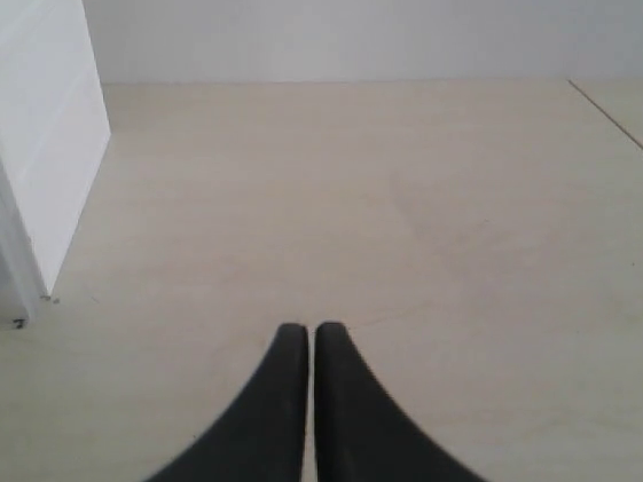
Pixel [185, 377] closer than 20 in to the lens? Reply YES or NO. -> YES
Can you tell how far pixel [635, 262] is from the camera? In inches, please. Tell me briefly. -> The distance from the camera to pixel [635, 262] is 16.0 in.
closest to cam between pixel [504, 72] and pixel [29, 388]? Tell me briefly. -> Looking at pixel [504, 72] and pixel [29, 388], what sits nearer the lens is pixel [29, 388].
How far back from the lens is pixel [329, 447]? In inches, please. Tell me briefly. -> From the lens, pixel [329, 447] is about 3.2 in away.
